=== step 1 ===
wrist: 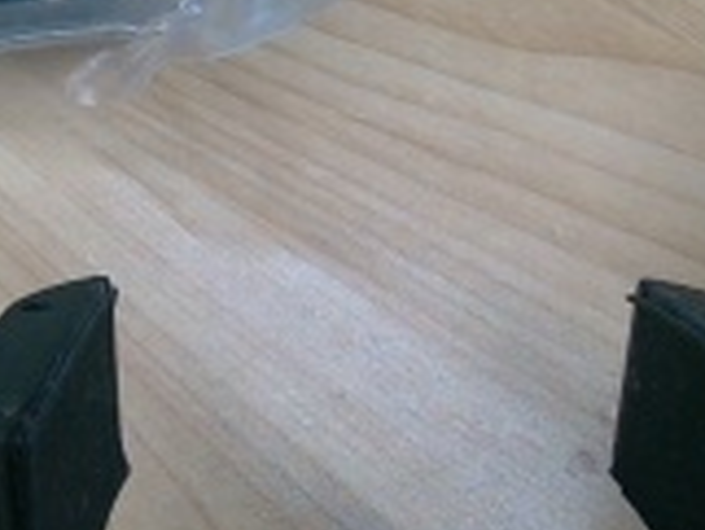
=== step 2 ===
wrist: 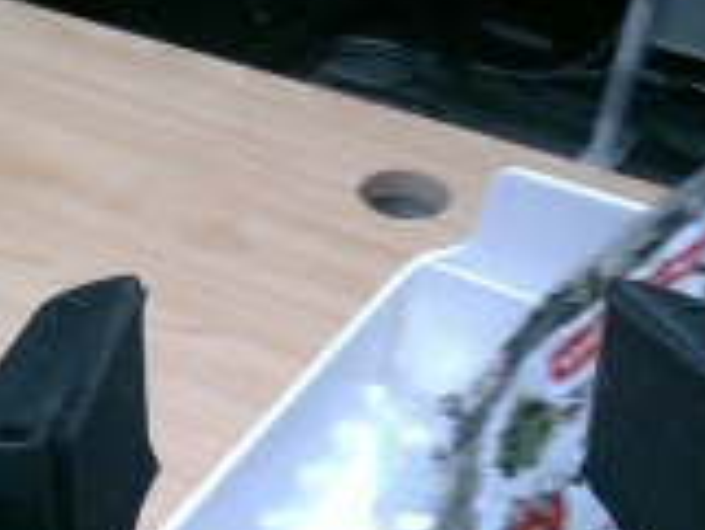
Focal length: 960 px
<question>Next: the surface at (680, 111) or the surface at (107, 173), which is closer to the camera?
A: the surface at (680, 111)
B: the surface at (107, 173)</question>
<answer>B</answer>
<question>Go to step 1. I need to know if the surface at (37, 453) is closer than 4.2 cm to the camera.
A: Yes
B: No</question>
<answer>B</answer>
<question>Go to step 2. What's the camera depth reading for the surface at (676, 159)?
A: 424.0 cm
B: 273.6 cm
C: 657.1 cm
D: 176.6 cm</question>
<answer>D</answer>
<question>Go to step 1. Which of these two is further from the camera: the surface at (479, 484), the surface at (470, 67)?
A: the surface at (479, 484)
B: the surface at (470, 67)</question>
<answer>B</answer>
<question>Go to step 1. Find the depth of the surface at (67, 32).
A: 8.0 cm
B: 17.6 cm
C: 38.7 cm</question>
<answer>B</answer>
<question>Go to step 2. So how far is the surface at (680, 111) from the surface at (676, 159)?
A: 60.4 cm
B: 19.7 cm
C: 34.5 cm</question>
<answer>B</answer>
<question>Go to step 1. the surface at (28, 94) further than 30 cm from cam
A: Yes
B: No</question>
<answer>B</answer>
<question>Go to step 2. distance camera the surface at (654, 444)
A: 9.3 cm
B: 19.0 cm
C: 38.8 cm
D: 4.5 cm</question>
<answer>A</answer>
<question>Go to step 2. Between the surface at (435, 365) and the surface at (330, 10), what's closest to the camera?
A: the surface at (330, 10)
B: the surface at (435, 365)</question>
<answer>B</answer>
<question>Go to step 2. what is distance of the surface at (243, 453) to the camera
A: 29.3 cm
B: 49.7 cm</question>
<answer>A</answer>
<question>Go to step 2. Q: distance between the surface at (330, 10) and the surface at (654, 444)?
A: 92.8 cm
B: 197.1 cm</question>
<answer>B</answer>
